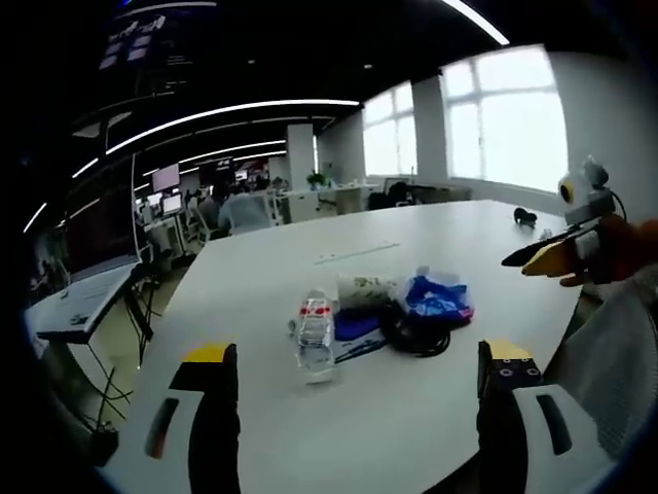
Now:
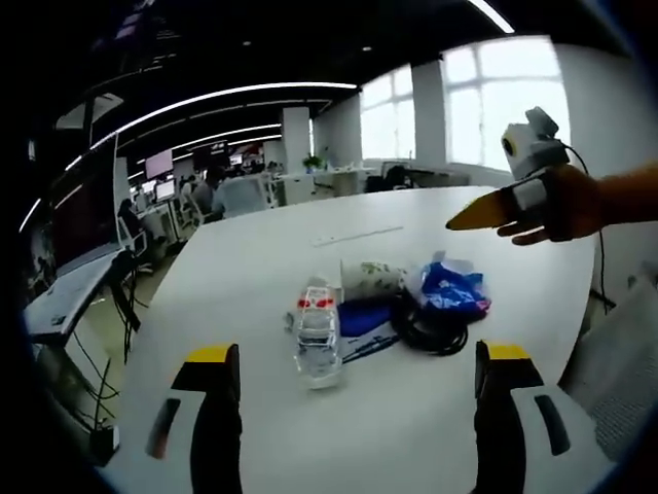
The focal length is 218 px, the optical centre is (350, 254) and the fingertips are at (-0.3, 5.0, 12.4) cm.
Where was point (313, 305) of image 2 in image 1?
[312, 312]
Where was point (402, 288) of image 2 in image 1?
[392, 299]
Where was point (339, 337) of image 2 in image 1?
[334, 340]
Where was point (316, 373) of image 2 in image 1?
[313, 368]
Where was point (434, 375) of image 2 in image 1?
[419, 374]
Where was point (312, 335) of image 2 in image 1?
[310, 337]
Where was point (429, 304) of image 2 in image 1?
[412, 312]
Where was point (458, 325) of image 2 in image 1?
[441, 331]
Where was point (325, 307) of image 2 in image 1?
[323, 314]
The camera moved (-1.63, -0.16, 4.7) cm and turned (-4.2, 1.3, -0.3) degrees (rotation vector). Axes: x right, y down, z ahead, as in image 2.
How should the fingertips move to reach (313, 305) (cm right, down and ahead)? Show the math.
Same point in image 1: (312, 312)
Lens distortion: too large to triangulate
Depth ~ 25.1 cm
Right of the camera ~ -4.4 cm
Down from the camera ~ 6.0 cm
From the fingertips = (right, down, depth) - fingertips = (-4.4, 6.0, 25.1) - (-0.3, 5.0, 12.4) = (-4.1, 1.0, 12.7) cm
Would closing now pinch that exact spot? no
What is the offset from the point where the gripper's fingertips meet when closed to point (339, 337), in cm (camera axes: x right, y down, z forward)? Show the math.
Same point in image 1: (334, 340)
Lens distortion: too large to triangulate
Depth ~ 27.3 cm
Right of the camera ~ -1.4 cm
Down from the camera ~ 10.9 cm
From the fingertips = (right, down, depth) - fingertips = (-1.4, 10.9, 27.3) - (-0.3, 5.0, 12.4) = (-1.1, 5.9, 14.9) cm
Would closing now pinch that exact spot? no
